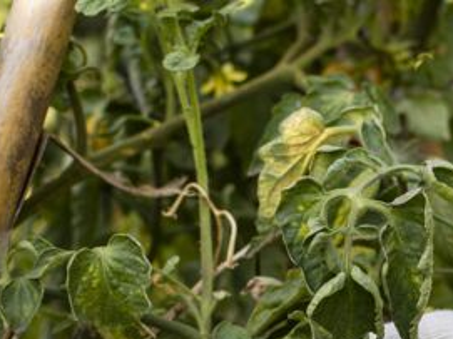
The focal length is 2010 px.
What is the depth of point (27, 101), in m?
0.818
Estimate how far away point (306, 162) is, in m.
0.840
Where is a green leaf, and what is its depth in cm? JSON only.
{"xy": [408, 263], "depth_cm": 77.1}
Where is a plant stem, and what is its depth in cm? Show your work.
Position in the image: (171, 126)
Edges: (17, 219), (328, 45)
Span in the image = √((328 − 17)² + (219 − 45)²) = 356 px
Real span ≈ 16.7 cm
Distance from the camera = focal length × real span / span in the image = 2010 × 16.7 / 356 = 94.3 cm
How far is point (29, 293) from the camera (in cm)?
77.4
